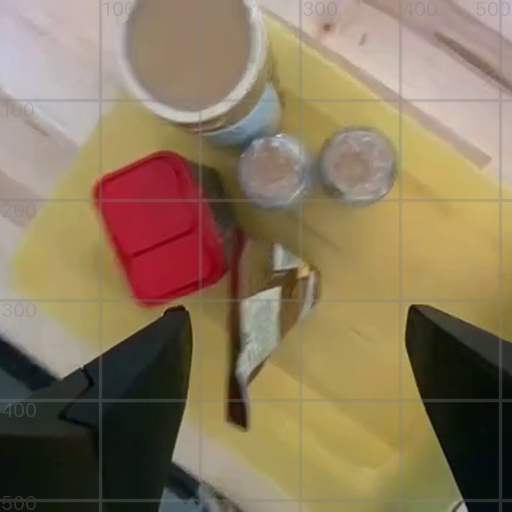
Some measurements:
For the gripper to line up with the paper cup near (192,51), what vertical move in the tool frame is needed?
Estimate: 7 cm up.
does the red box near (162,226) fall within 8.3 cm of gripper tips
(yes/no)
no
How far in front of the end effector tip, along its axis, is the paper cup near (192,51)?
Roughly 9 cm.
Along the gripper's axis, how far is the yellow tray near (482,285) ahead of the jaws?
Something like 16 cm.
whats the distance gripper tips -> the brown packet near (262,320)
10 cm.
